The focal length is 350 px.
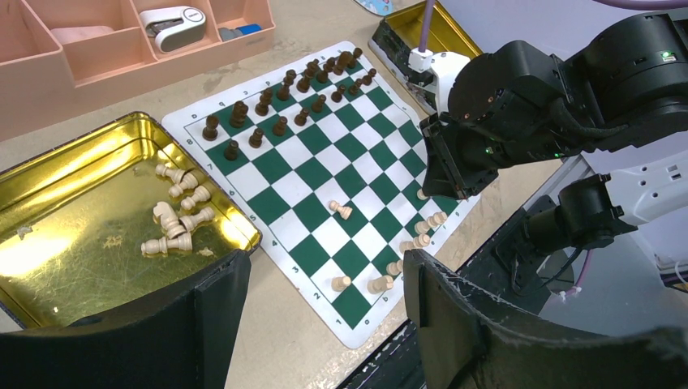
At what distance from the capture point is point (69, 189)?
0.32 meters

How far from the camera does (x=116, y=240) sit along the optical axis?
12.54 inches

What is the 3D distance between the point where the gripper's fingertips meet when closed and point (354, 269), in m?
0.27

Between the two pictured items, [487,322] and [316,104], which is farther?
[316,104]

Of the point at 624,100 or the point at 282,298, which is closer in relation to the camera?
the point at 624,100

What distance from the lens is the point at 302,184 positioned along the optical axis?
1.399 feet

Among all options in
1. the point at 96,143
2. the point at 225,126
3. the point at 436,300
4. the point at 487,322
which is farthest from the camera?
the point at 225,126

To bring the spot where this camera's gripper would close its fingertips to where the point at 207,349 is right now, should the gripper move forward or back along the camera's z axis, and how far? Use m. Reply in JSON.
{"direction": "back", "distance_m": 0.046}

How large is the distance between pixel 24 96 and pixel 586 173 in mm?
883

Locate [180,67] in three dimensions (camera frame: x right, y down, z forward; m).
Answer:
(-0.192, -0.148, 0.393)

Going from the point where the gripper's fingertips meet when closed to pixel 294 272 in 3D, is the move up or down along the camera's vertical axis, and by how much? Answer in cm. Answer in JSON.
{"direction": "down", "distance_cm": 5.7}

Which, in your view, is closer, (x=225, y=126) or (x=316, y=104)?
(x=225, y=126)

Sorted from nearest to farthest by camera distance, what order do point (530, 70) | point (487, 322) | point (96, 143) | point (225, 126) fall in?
point (487, 322) → point (530, 70) → point (96, 143) → point (225, 126)

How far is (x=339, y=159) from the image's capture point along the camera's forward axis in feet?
1.52

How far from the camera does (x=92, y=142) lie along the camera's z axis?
30.6cm

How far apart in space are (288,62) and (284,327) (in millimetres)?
354

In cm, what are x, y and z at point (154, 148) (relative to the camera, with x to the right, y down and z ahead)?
(-20.1, -5.1, 35.7)

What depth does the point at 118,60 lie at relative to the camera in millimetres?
360

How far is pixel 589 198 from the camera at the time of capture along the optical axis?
452 millimetres

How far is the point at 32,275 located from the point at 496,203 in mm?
581

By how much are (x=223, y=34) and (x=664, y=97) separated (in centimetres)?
43.1

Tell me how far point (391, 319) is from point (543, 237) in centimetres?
28.0

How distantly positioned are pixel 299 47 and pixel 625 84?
0.41m

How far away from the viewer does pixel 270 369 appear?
0.34 metres

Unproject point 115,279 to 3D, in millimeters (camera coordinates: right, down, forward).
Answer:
(-208, 72, 307)

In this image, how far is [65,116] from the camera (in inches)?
13.26

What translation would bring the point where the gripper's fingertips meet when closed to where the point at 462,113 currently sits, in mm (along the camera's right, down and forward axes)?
(97, -91, 124)
